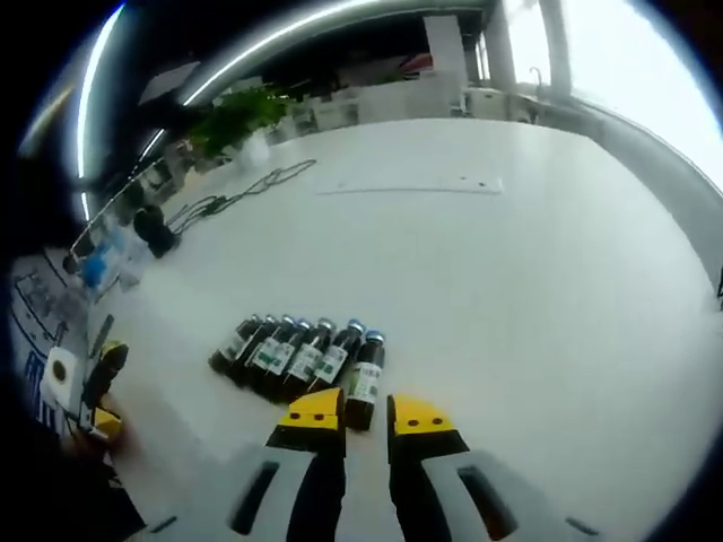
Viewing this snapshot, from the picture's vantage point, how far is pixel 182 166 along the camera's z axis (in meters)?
3.627

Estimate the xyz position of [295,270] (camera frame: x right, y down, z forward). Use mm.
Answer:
(-87, -7, 254)

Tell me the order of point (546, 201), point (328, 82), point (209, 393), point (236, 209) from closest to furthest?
point (209, 393), point (546, 201), point (236, 209), point (328, 82)

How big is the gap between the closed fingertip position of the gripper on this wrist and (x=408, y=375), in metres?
0.028

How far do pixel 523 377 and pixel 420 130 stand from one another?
2.252 ft

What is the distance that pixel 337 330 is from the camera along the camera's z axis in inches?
7.41

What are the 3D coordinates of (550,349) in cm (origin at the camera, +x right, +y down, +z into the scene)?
(12.8, 5.3, 13.3)

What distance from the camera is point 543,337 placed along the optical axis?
0.141 metres

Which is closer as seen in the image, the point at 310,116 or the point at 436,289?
the point at 436,289

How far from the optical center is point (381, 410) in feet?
0.448

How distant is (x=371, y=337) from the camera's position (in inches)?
6.31

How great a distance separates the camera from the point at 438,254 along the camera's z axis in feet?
0.736

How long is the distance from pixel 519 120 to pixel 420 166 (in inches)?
82.02

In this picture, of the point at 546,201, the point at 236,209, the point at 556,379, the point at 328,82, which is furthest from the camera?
the point at 328,82

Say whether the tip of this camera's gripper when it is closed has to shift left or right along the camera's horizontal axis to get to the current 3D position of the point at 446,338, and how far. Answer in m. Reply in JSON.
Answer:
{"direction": "right", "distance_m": 0.041}

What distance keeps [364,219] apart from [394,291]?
12.8 cm

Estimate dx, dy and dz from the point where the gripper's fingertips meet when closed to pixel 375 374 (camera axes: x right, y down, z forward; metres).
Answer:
(-0.010, 0.006, 0.014)

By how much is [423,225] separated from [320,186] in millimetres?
236

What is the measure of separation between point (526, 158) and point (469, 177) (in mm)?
181

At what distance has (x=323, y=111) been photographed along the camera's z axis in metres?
3.529

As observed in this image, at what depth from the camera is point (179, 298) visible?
275 millimetres

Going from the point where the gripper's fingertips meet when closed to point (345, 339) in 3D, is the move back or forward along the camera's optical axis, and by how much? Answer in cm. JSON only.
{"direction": "forward", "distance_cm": 3.5}

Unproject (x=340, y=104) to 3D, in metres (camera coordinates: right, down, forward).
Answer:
(-0.589, -3.030, 3.366)

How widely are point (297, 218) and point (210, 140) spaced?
1.814ft

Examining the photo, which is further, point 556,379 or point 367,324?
point 367,324

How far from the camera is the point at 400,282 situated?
0.210 metres

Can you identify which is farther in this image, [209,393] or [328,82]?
[328,82]
